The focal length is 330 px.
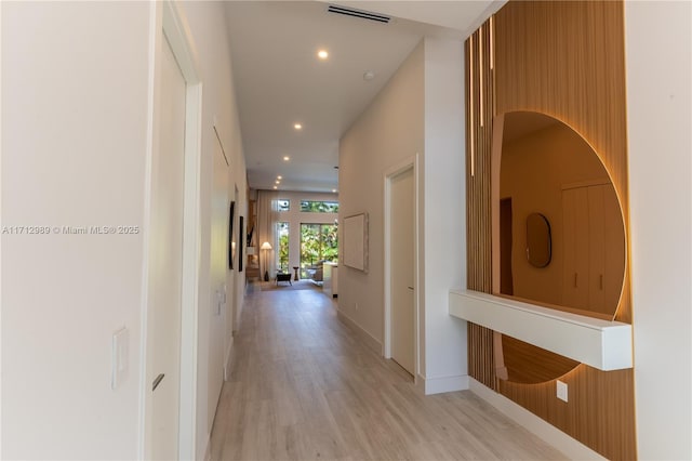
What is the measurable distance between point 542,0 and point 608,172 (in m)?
1.44

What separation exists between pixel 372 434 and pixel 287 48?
11.8 feet

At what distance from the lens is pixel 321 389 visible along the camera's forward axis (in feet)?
10.5

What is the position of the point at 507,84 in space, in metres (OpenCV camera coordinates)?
(1.39, -1.25, 2.81)

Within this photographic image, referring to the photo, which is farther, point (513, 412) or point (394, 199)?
point (394, 199)

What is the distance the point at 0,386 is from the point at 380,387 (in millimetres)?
3161

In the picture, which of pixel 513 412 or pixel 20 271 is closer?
pixel 20 271

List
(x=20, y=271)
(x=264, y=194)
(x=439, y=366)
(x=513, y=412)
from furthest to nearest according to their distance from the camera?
1. (x=264, y=194)
2. (x=439, y=366)
3. (x=513, y=412)
4. (x=20, y=271)

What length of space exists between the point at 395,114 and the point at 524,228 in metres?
1.95

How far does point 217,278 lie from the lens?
2674 millimetres

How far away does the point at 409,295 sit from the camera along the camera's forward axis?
3.65 meters

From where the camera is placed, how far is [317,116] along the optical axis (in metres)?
5.16

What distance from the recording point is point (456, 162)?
3.24 metres

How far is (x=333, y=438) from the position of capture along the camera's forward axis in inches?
93.7

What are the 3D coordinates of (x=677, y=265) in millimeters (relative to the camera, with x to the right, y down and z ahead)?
(1677, 178, 1661)

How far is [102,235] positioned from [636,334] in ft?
8.22

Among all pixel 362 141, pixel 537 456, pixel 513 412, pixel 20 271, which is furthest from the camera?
pixel 362 141

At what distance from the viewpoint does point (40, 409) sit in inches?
21.6

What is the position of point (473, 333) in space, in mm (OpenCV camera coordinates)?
(1213, 986, 3133)

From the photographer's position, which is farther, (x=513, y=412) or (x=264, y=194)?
(x=264, y=194)

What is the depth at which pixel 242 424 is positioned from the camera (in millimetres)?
2551

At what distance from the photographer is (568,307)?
2.32 meters

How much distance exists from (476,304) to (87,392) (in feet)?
8.87
